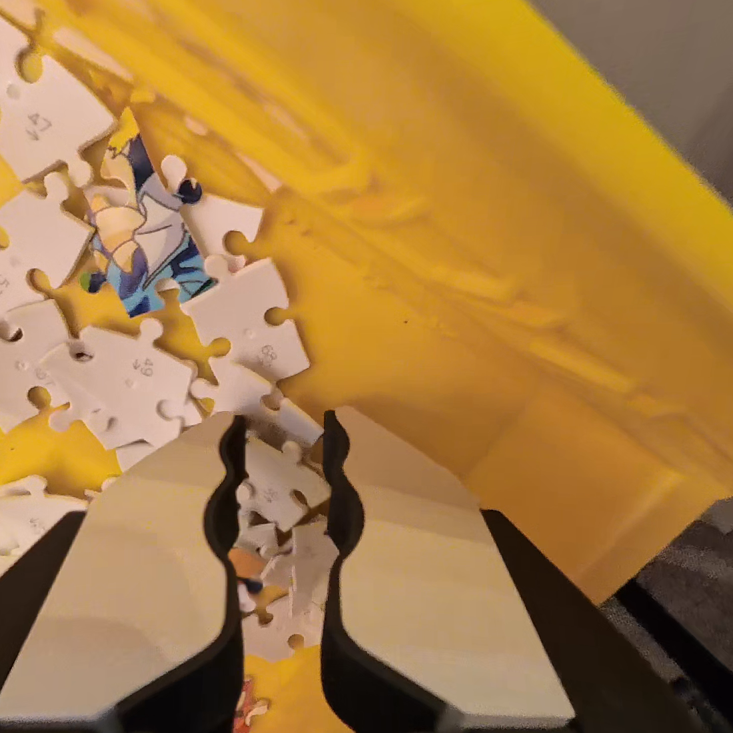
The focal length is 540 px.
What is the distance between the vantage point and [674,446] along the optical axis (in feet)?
0.349

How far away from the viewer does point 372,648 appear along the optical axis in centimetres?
6.5

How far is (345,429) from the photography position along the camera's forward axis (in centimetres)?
11.5

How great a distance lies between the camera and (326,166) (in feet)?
0.240

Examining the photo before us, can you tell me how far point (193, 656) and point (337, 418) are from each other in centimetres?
6.5

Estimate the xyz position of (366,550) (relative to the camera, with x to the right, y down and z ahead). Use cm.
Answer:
(0.0, 2.9, 8.2)

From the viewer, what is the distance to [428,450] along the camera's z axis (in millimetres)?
159

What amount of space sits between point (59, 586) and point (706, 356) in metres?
0.085

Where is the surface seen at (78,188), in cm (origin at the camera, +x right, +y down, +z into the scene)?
(-6.5, -3.9, 12.1)

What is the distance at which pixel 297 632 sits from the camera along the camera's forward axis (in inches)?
6.59

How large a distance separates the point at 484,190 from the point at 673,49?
0.119 m

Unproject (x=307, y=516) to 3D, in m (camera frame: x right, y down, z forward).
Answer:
(-0.019, 0.046, 0.156)

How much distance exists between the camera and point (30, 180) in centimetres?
11.8

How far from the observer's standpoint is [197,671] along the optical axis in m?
0.059

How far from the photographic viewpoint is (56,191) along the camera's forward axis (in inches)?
4.59
